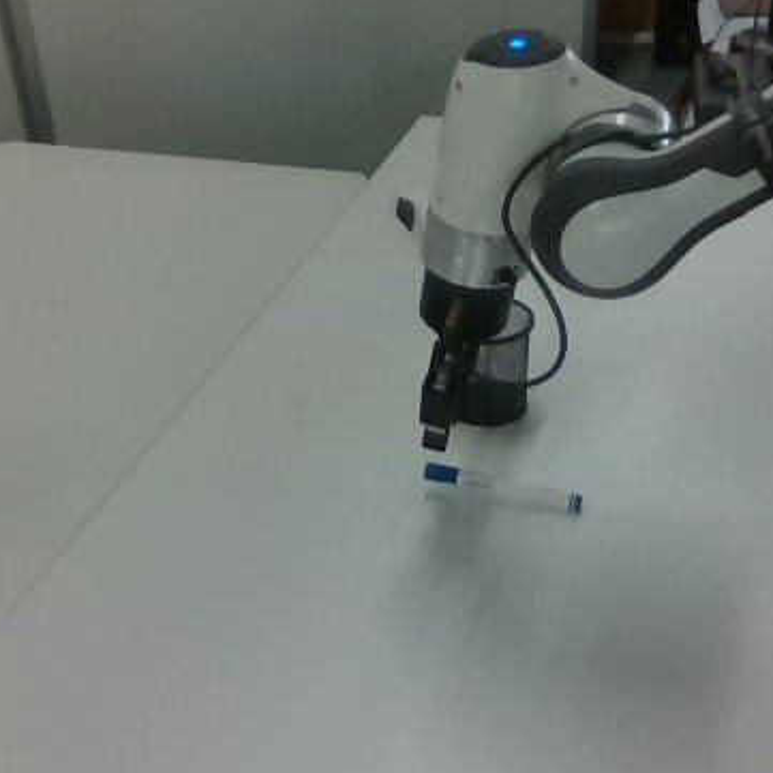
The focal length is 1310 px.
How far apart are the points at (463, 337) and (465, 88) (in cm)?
20.2
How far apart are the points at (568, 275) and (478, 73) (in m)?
0.154
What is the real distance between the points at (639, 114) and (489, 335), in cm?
20.9
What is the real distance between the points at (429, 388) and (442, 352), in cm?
3.3
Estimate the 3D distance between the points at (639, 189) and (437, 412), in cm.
28.1
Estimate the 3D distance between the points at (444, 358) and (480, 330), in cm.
3.9
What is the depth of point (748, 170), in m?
0.827
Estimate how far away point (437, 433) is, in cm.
110.9
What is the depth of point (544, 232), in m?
0.879
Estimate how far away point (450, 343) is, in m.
1.040
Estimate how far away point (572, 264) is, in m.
0.872
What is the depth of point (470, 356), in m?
1.066
